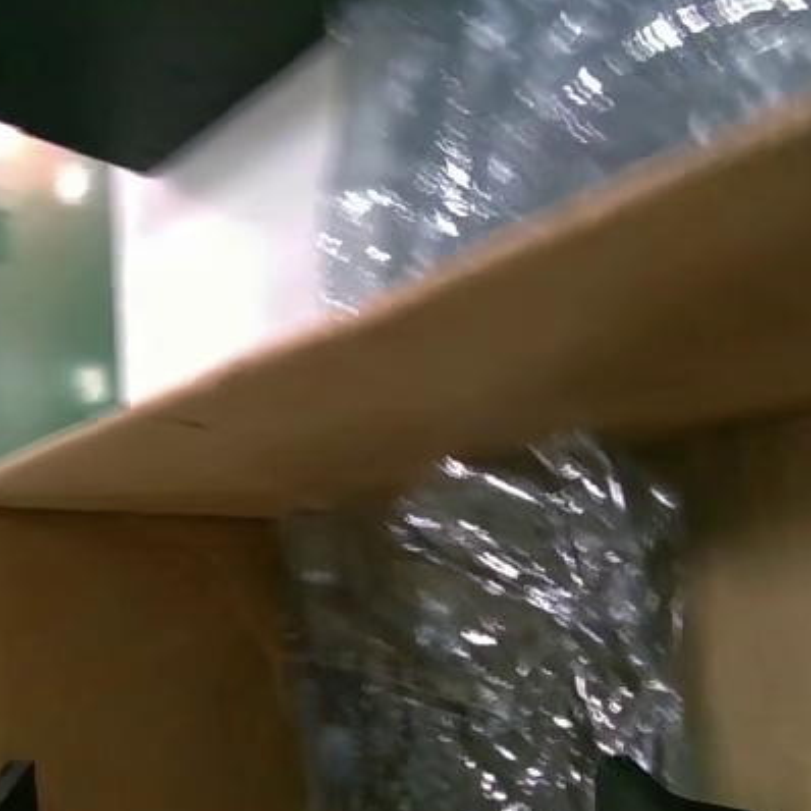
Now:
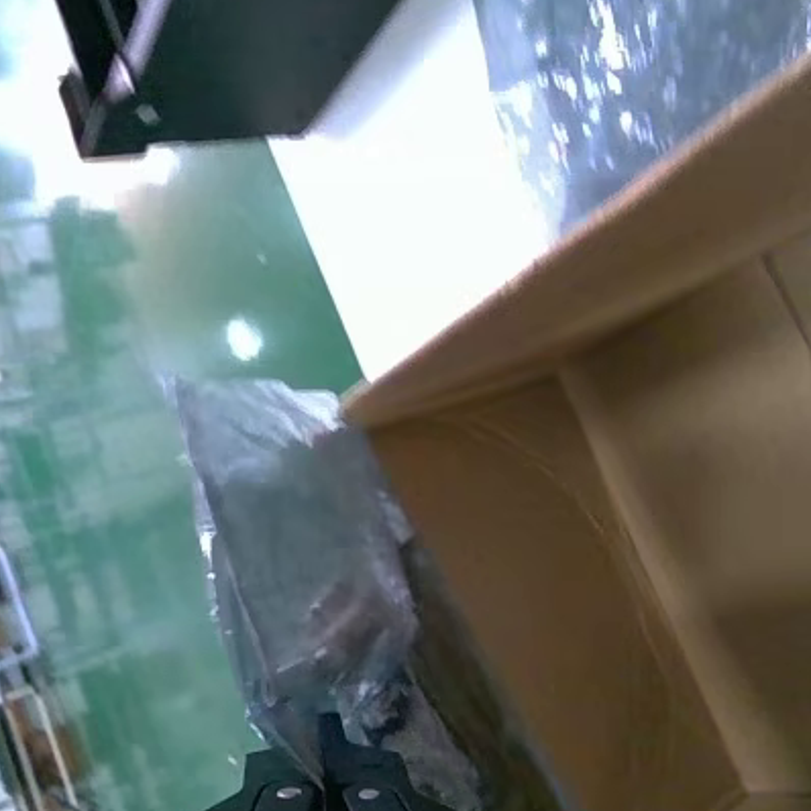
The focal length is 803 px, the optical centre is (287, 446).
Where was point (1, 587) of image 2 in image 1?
out of view
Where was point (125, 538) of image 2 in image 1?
out of view
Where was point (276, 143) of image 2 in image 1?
[123, 173]
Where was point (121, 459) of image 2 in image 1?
out of view
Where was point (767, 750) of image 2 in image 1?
out of view
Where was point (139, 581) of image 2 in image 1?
out of view
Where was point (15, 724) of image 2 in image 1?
out of view
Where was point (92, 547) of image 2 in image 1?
out of view
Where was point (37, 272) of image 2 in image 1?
out of view
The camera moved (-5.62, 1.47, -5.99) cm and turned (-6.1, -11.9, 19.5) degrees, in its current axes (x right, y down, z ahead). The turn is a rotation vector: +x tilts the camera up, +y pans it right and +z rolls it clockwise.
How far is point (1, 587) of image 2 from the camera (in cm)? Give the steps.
In image 1: out of view, so can't triangulate
Depth: about 601.2 cm
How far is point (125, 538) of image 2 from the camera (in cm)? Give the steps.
In image 1: out of view, so can't triangulate
Depth: about 386.3 cm
